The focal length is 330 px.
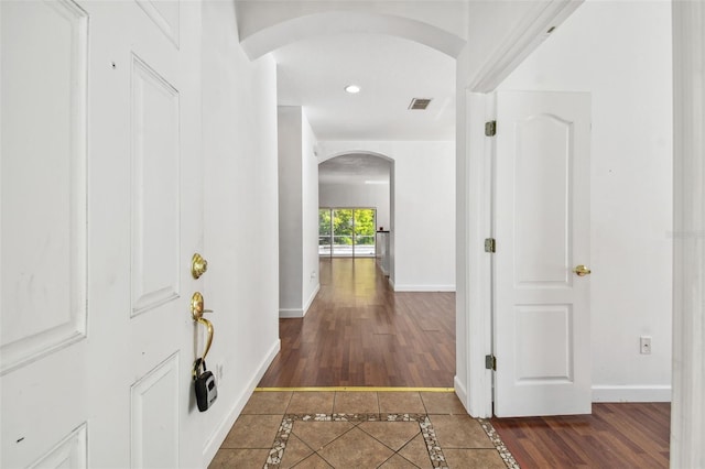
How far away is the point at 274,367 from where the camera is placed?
285 centimetres

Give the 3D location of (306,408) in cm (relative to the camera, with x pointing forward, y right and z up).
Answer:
(218, -30, -116)

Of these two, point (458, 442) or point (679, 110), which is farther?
point (458, 442)

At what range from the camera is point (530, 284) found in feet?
6.84

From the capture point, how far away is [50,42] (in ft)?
1.52

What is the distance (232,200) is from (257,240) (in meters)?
0.57

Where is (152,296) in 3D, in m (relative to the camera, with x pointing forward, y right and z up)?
(0.71, -0.43, -0.13)

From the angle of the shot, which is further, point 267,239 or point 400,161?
point 400,161

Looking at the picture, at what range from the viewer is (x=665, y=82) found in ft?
7.25

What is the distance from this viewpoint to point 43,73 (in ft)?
1.48

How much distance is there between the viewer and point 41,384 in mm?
437

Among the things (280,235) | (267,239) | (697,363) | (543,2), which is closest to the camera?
(697,363)

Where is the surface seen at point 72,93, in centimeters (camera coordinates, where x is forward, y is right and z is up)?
(50, -43, 22)

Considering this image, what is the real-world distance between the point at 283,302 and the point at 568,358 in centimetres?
328

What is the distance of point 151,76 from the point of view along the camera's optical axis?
2.34 ft

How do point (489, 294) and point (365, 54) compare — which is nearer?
point (489, 294)

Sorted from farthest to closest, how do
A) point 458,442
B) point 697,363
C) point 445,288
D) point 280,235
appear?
point 445,288, point 280,235, point 458,442, point 697,363

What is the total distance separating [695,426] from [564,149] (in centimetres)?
181

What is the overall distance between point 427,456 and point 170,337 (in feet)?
5.17

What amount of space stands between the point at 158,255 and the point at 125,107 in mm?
311

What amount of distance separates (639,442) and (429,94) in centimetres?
363

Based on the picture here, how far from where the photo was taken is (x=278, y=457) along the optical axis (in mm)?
1735

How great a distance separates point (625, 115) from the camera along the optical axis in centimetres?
222
